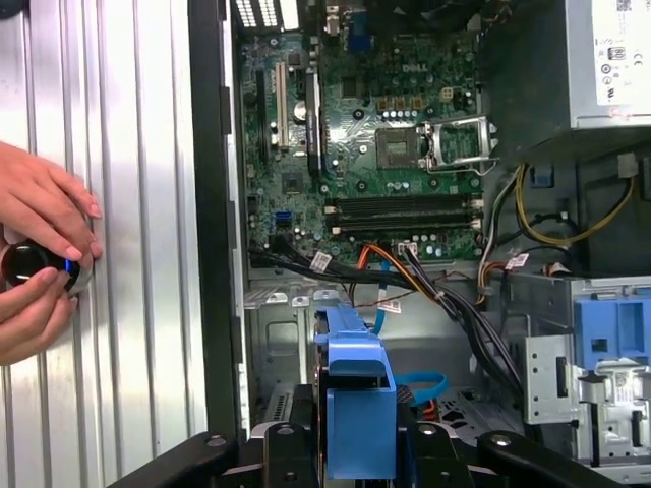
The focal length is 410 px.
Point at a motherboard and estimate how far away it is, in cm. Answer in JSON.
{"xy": [342, 114], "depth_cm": 42.1}
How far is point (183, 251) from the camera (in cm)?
44.0
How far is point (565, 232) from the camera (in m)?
0.43
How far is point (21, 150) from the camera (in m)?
0.40
